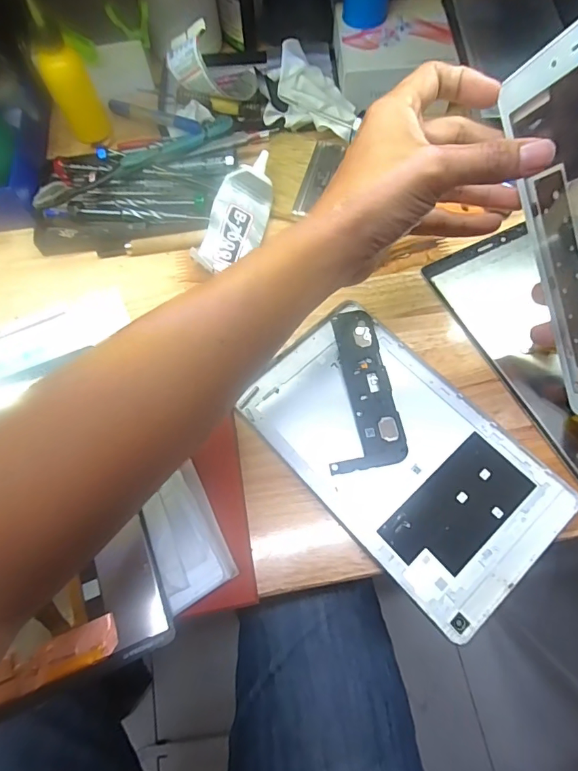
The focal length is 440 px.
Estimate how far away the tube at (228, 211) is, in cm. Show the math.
Edges: (266, 150), (211, 273)
Actual span ≈ 11.0 cm
Span in the image = sqrt((266 - 211)^2 + (273 - 150)^2) = 135 px
Depth = focal length * actual span / span in the image = 440 * 11.0 / 135 = 35.9 cm
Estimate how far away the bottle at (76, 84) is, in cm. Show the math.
Edges: (39, 24), (102, 145)
Actual span ≈ 11.6 cm
Span in the image = sqrt((102 - 39)^2 + (145 - 24)^2) = 136 px
Depth = focal length * actual span / span in the image = 440 * 11.6 / 136 = 37.5 cm
